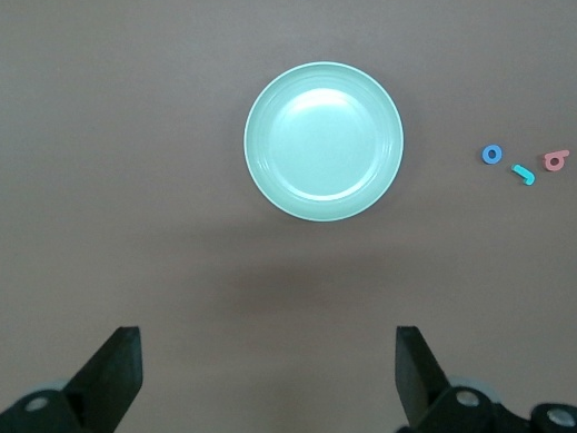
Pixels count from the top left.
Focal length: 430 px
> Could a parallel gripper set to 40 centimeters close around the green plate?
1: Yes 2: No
1: Yes
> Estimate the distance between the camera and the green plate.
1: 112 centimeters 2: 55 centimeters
2: 55 centimeters
